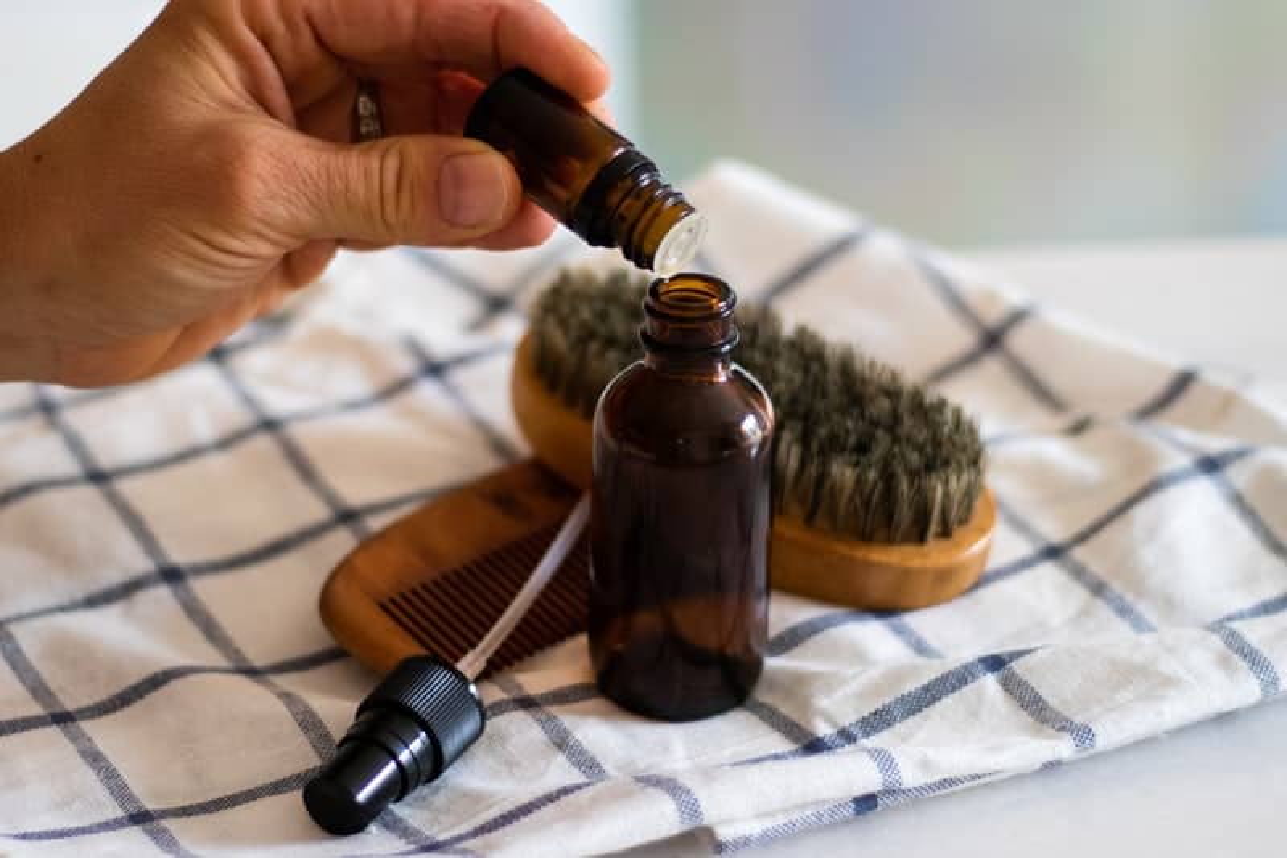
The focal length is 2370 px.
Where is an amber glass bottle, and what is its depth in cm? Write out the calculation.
Location: (682, 512)
Edges: (673, 718), (689, 274)
Size in pixels = √((689 − 673)² + (718 − 274)²) = 444 px
True size ≈ 9.1 cm
Distance from the camera = focal length × true size / size in pixels = 2370 × 9.1 / 444 = 48.6 cm
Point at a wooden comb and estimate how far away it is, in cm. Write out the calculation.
Location: (462, 573)
Edges: (327, 625), (584, 535)
Size in pixels = √((584 − 327)² + (625 − 535)²) = 272 px
True size ≈ 6.2 cm
Distance from the camera = focal length × true size / size in pixels = 2370 × 6.2 / 272 = 54.0 cm
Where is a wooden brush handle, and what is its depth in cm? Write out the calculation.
Location: (790, 533)
Edges: (515, 412), (959, 591)
Size in pixels = √((959 − 515)² + (591 − 412)²) = 479 px
True size ≈ 10.6 cm
Distance from the camera = focal length × true size / size in pixels = 2370 × 10.6 / 479 = 52.4 cm
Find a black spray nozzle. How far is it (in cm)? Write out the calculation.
Location: (396, 742)
Edges: (317, 823), (464, 675)
Size in pixels = √((464 − 317)² + (823 − 675)²) = 209 px
True size ≈ 4.1 cm
Distance from the camera = focal length × true size / size in pixels = 2370 × 4.1 / 209 = 46.5 cm
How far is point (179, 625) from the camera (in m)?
0.533
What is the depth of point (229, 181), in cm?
48.1
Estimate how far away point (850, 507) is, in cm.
52.1
